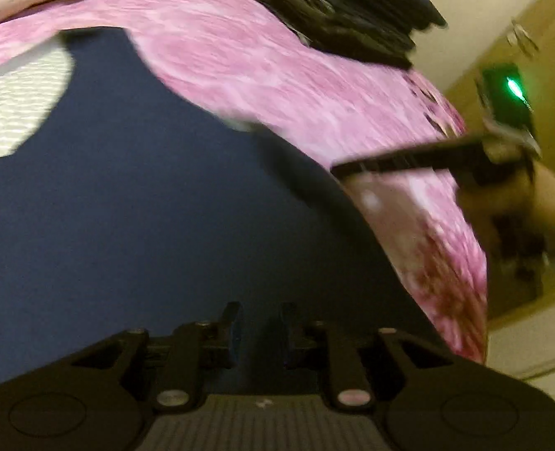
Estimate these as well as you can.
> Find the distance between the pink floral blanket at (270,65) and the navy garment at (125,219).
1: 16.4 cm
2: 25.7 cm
2
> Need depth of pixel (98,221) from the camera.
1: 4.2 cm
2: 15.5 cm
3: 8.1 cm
2
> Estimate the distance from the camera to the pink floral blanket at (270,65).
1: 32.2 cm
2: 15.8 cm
1
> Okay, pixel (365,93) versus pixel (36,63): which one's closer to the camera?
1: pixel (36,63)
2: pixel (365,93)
1
